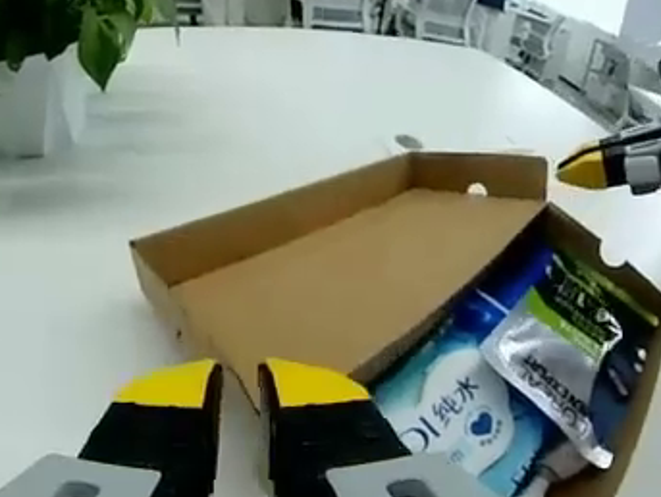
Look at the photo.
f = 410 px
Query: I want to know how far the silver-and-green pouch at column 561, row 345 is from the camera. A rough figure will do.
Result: 230 mm
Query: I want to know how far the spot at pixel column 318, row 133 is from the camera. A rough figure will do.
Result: 512 mm
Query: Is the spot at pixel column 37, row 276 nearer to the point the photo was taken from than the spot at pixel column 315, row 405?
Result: no
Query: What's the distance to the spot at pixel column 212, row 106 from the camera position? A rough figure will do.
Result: 520 mm
